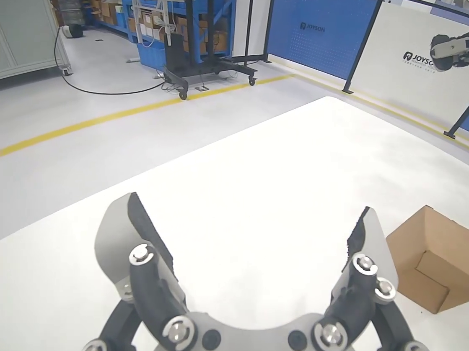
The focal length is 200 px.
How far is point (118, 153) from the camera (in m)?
1.248
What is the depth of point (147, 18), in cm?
223.2
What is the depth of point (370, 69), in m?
2.514
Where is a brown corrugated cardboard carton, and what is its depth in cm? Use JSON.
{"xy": [442, 264], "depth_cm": 19.7}
